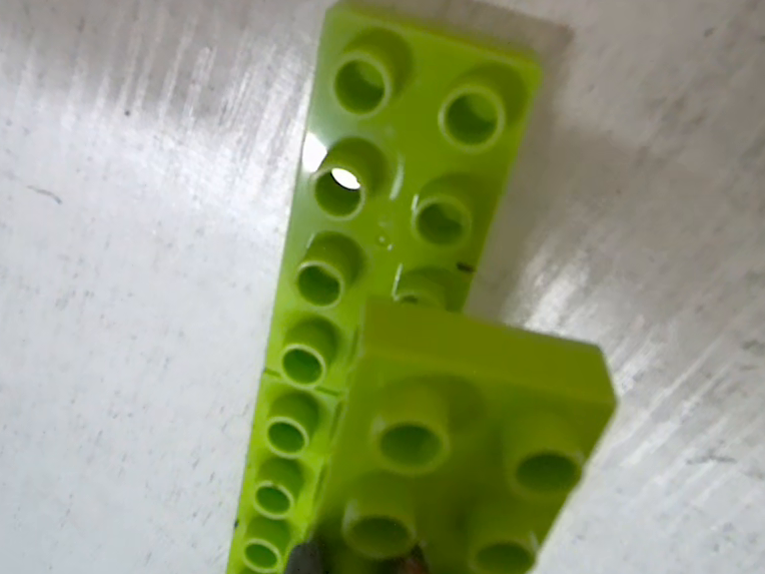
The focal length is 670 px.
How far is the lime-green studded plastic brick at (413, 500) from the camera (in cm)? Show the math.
Actual size ~ 2.9 cm
Opposite edges: (329, 479), (546, 535)
Apparent size = sqrt((546 - 329)**2 + (535 - 479)**2) = 224 px
Depth = focal length * actual size / apparent size = 670 * 2.9 / 224 = 8.7 cm
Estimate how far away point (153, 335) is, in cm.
13.6
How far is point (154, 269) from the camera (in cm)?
13.0
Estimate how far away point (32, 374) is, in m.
0.147
